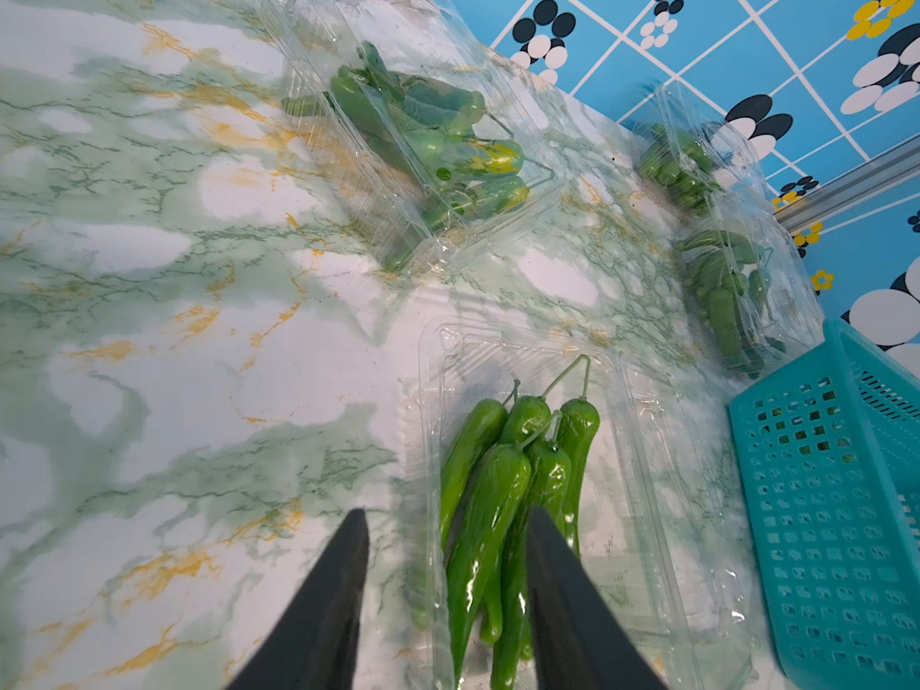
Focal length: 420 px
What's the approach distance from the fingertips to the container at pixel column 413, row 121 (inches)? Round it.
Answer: 8
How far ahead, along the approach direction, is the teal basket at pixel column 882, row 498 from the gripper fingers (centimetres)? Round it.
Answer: 12
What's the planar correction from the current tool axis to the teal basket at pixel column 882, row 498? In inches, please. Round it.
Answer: right: 11, down: 6
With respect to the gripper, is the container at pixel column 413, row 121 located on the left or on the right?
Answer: left
